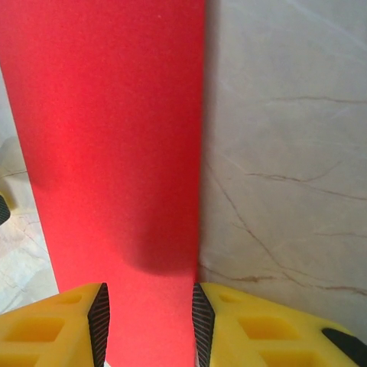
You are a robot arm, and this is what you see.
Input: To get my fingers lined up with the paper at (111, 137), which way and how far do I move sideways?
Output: 0.5 inches to the left
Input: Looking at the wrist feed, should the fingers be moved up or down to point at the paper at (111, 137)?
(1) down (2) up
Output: 2
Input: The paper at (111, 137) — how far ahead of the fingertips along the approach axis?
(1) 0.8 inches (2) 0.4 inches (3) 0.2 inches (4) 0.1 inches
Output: 1
